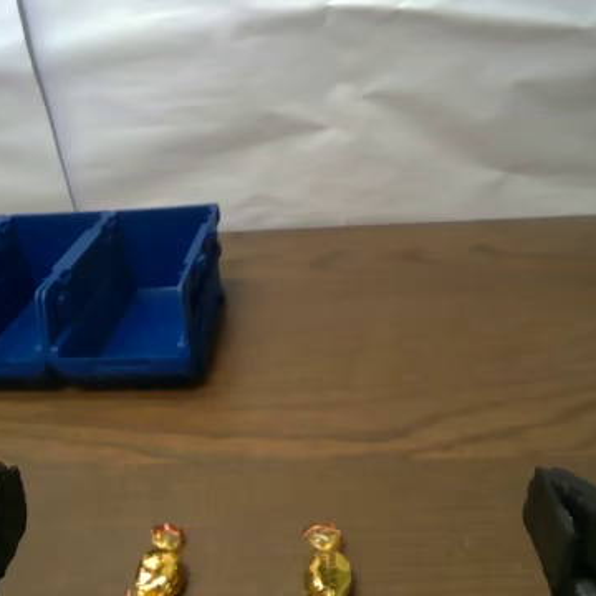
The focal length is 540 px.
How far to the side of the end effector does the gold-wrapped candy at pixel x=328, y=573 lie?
Estimate: 2 cm to the right.
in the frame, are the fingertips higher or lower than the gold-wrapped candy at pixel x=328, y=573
The fingertips are higher in the frame.
